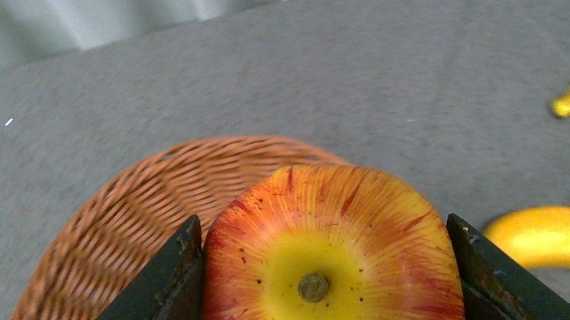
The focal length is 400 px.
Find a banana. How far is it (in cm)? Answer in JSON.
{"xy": [552, 236], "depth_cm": 24.8}
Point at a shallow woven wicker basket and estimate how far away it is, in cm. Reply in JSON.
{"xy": [127, 221], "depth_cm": 26.7}
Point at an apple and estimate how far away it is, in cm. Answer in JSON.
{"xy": [332, 273], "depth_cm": 8.6}
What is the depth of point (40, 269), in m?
0.233
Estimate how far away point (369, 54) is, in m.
0.394
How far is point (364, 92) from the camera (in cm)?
36.6
